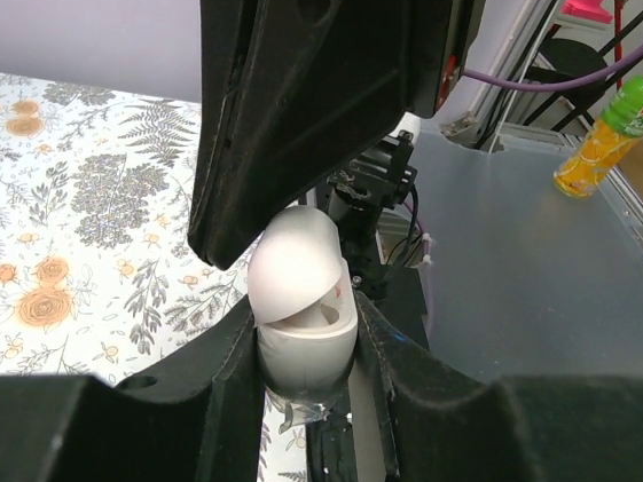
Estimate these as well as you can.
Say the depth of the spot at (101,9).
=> 59.6 centimetres or so.
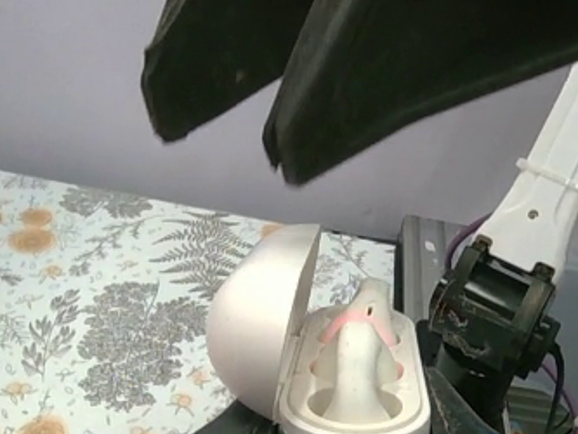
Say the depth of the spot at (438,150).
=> 74.5 centimetres or so.
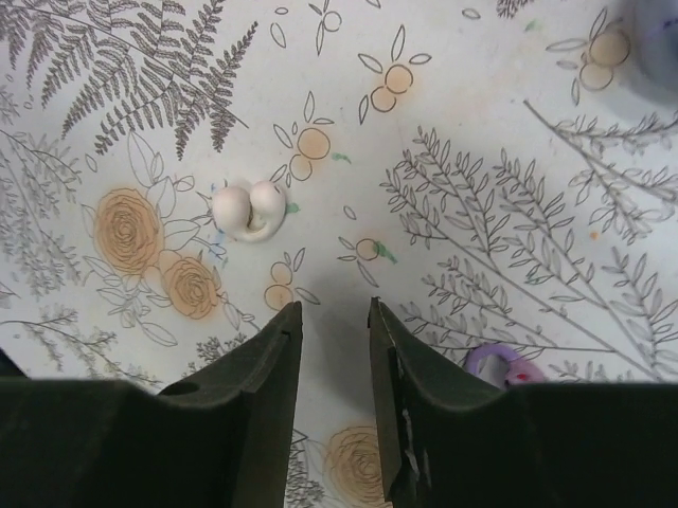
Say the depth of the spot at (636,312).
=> 12.5 centimetres or so.
